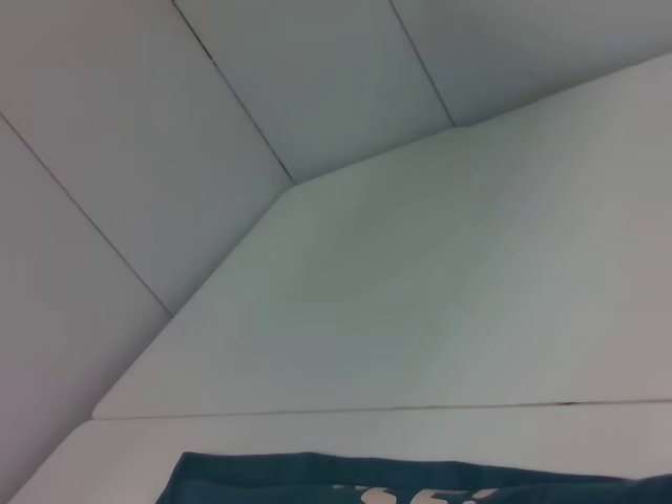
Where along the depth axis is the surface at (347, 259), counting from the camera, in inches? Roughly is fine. 33 in.
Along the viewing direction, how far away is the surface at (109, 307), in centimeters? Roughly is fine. 100 cm.
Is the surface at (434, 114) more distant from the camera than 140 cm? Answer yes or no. No.
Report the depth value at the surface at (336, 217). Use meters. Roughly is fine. 0.99 m.
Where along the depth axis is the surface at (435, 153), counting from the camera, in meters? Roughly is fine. 0.98 m.
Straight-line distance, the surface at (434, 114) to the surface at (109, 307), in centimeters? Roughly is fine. 60 cm.
